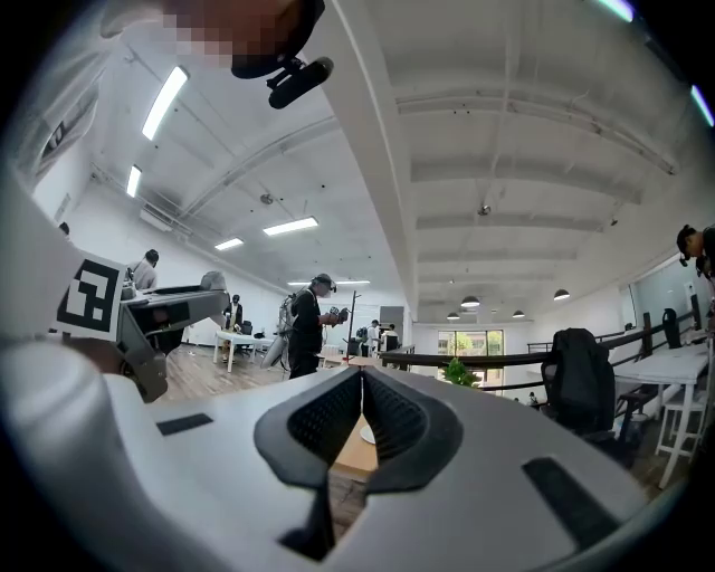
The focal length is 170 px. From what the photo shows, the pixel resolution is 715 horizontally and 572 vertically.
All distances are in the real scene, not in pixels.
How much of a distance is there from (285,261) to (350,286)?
2.798 metres

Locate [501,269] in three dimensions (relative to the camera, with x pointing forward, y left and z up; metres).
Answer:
(4.918, -4.878, 0.535)

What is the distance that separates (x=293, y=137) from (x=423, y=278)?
230.52 inches

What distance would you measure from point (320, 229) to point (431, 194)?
110.81 inches

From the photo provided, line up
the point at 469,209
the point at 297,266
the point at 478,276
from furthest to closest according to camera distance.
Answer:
the point at 297,266 > the point at 478,276 > the point at 469,209

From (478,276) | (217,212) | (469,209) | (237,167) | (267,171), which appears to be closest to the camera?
(237,167)

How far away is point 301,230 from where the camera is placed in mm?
4350

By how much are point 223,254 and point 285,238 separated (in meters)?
2.678

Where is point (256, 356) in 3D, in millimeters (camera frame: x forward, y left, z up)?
(4974, 3551, -2442)

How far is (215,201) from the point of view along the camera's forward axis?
3150 millimetres

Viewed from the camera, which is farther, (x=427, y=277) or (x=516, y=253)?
(x=427, y=277)

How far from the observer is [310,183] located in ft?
9.401

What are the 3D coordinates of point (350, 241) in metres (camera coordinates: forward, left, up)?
(4.724, 0.307, 1.231)

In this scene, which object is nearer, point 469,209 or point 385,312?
point 469,209

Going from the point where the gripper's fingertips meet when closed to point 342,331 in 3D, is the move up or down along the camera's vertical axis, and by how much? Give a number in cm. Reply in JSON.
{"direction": "down", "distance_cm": 168.2}

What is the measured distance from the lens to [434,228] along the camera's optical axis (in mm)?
3639

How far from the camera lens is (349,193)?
3080 millimetres

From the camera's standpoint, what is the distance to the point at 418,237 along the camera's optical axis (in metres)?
4.217

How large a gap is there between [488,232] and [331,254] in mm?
4639

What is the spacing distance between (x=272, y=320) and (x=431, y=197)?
7.088 meters

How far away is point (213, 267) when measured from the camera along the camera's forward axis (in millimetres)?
4849

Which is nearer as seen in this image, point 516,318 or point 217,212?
point 217,212

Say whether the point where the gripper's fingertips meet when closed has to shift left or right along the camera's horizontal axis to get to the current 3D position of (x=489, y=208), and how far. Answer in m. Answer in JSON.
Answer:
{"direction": "right", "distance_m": 1.863}

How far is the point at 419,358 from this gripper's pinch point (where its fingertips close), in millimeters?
1275

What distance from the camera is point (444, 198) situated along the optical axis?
2.916 metres

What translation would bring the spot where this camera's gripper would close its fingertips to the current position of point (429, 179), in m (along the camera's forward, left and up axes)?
(2.288, -1.124, 1.781)

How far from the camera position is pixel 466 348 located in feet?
19.739
